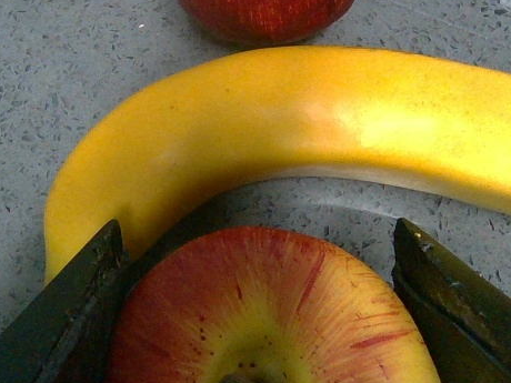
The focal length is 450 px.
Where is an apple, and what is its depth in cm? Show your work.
Pixel: (250, 310)
Opposite edges: (121, 310), (406, 310)
Span in the image = 406 − 121 = 285 px
Physical span ≈ 5.1 cm
Depth = focal length × physical span ÷ span in the image = 450 × 5.1 ÷ 285 = 8.1 cm
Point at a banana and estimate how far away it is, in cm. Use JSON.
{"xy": [470, 133], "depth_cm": 11.1}
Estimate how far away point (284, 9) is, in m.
0.123
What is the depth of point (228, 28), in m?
0.135
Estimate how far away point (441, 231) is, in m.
0.137
